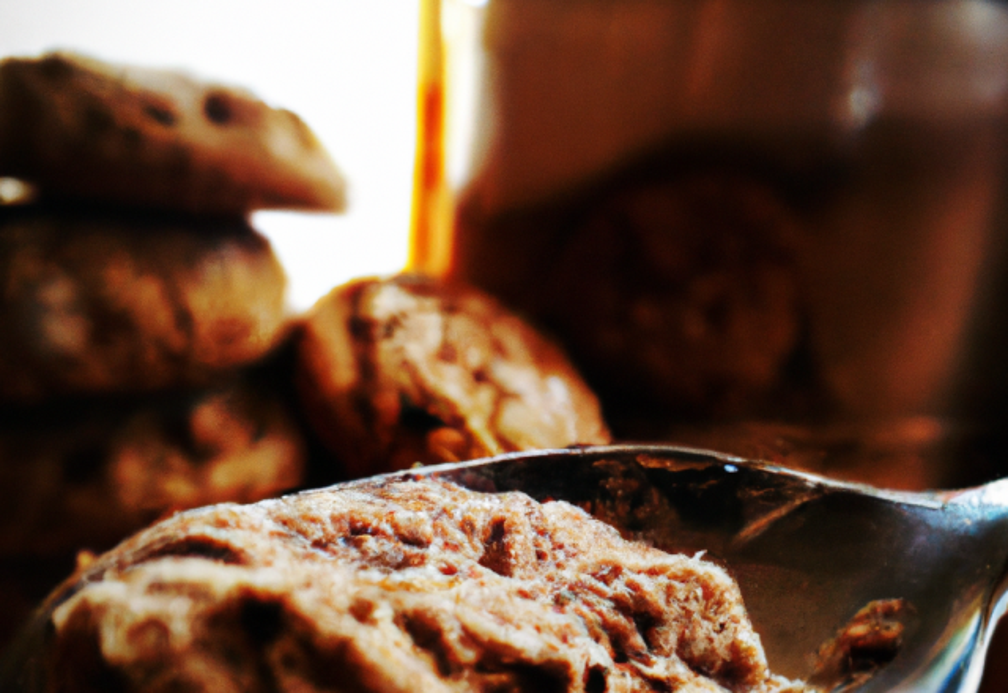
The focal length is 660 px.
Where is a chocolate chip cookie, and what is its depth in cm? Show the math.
Position in the image: (433, 377)
Opposite edges: (298, 352), (597, 405)
Apparent size = sqrt((597 - 298)^2 + (405 - 352)^2) = 304 px
Physical size: about 4.5 cm
Depth = focal length * physical size / apparent size = 660 * 4.5 / 304 = 9.8 cm
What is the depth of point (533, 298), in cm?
13.2
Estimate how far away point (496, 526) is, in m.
0.051
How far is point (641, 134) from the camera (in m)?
0.126
